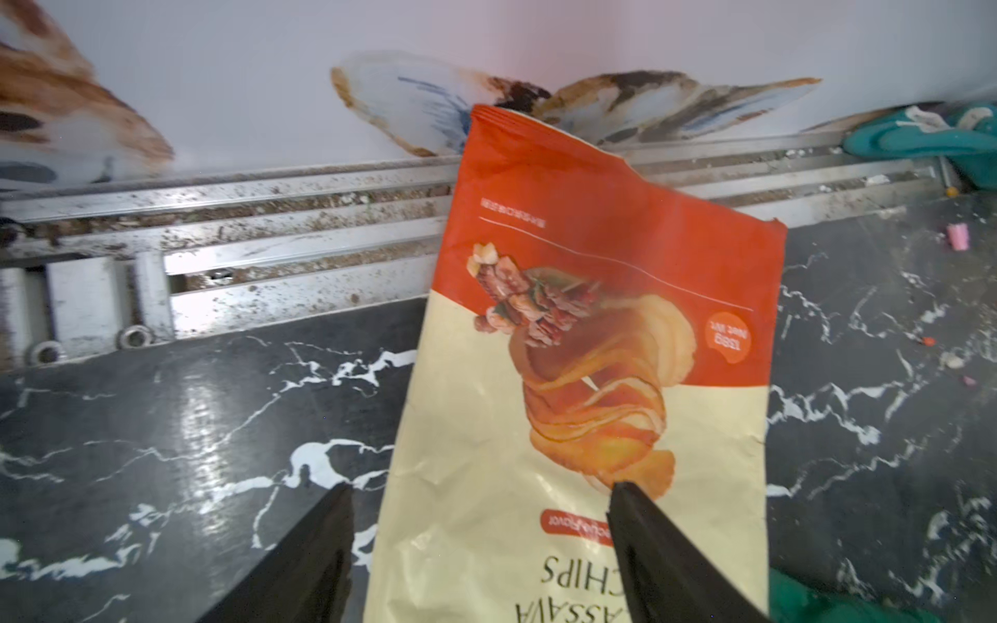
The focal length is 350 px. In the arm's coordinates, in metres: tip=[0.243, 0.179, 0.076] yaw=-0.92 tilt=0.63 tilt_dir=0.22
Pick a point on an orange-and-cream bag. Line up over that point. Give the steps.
Orange-and-cream bag: pixel (583, 388)
Going straight down, the gripper lands at: (451, 445)
Error right in the picture: about 0.064 m
Error up in the picture: about 0.019 m
Picture right, in the arm's axes = (cos(yaw), sin(yaw)) = (cos(-0.92), sin(-0.92)) = (0.606, -0.796)
Picture up, in the arm's axes = (-sin(yaw), cos(yaw)) = (0.796, 0.606)
Move = error right * picture right + error up * picture up = 0.064 * (0.606, -0.796) + 0.019 * (0.796, 0.606) = (0.054, -0.039) m
New position = tip + move = (0.243, 0.179) + (0.054, -0.039) = (0.297, 0.140) m
Length of the move = sqrt(0.054^2 + (-0.039)^2) = 0.067 m
Lined up already (within 0.02 m)? 0.067 >= 0.02, so no
